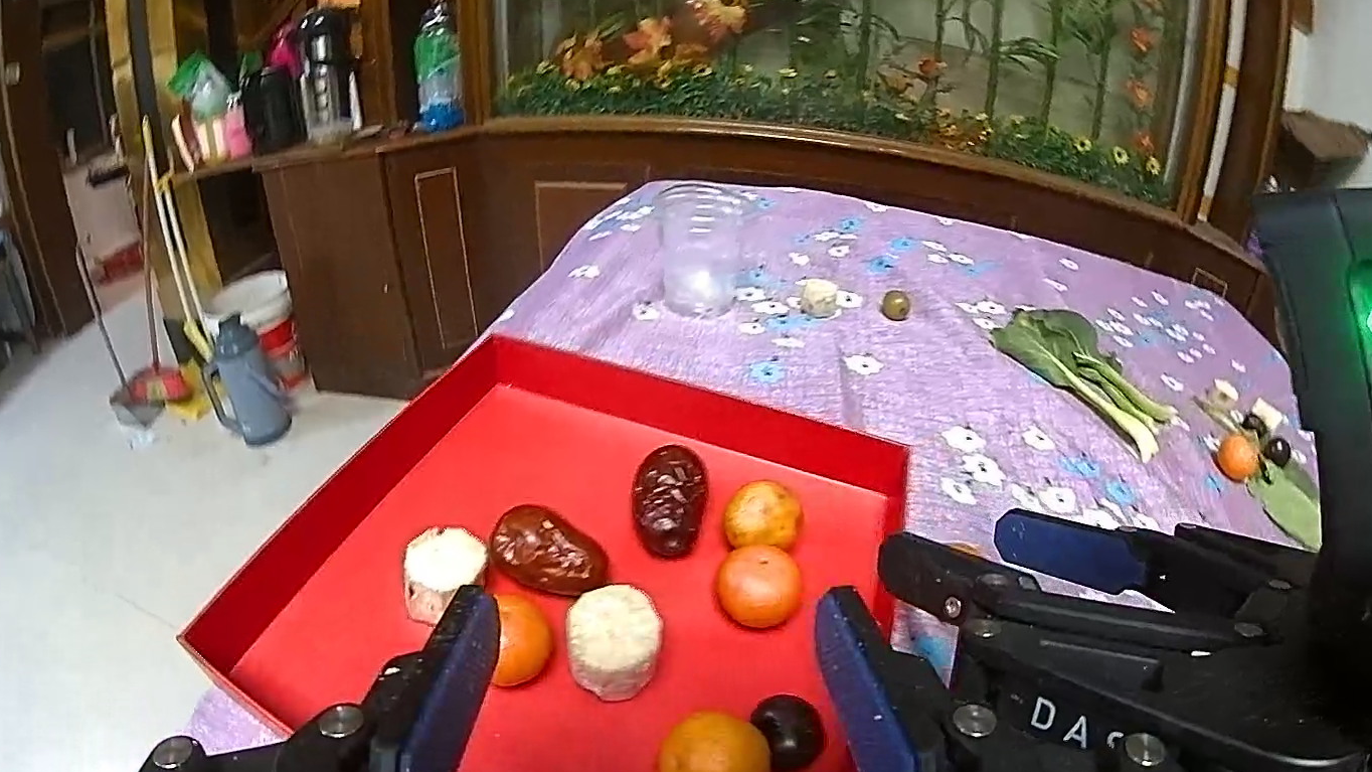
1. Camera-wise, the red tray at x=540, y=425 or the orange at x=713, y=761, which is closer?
The orange.
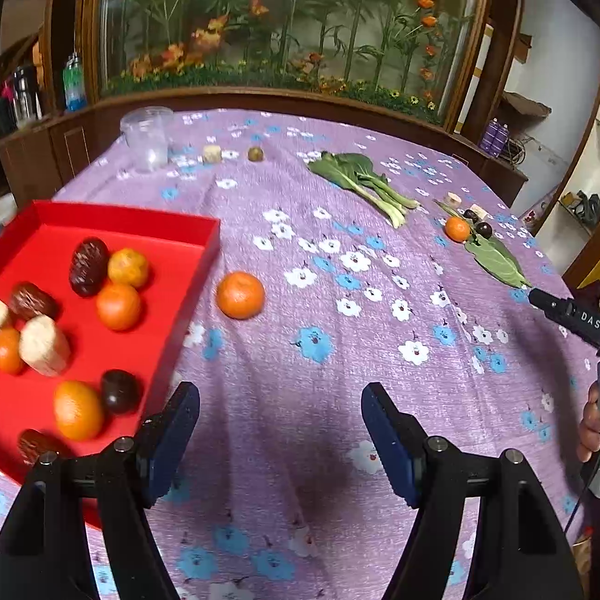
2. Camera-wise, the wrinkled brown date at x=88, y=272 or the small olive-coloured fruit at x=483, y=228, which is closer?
The wrinkled brown date.
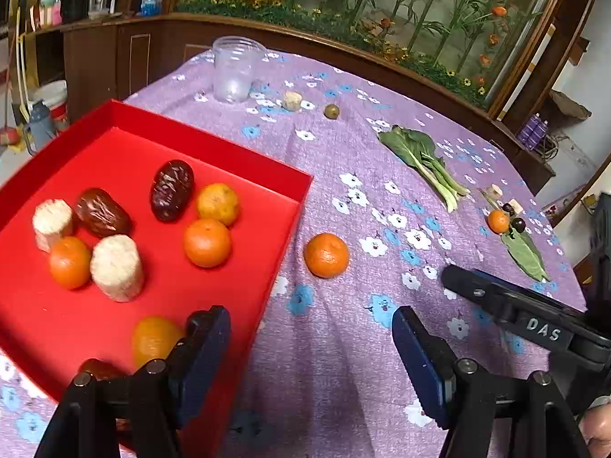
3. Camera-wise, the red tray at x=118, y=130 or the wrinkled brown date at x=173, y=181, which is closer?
The wrinkled brown date.
